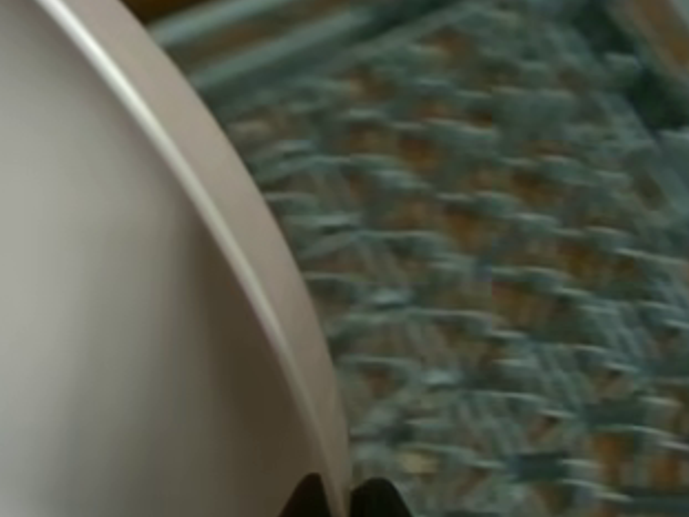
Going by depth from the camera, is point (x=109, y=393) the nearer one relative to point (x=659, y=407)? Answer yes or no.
yes
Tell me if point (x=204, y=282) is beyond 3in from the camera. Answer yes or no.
yes
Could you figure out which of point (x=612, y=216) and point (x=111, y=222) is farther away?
Point (x=612, y=216).
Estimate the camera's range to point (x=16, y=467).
Point (x=16, y=467) sits about 5.6in away.
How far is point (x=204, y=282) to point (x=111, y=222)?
approx 0.7in
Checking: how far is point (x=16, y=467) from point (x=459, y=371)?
About 11.2in apart.
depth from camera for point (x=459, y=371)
Estimated at 15.6in.
